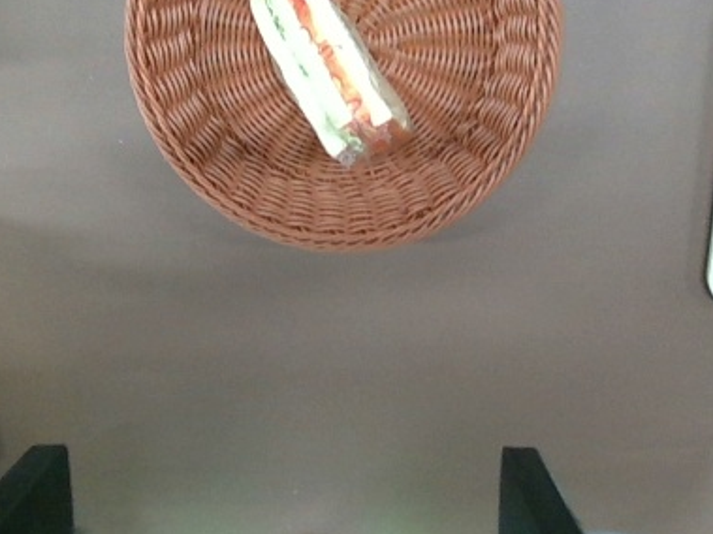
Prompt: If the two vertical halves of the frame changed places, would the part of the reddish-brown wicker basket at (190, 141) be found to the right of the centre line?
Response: yes

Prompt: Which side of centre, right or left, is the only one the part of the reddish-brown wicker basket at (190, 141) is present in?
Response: left

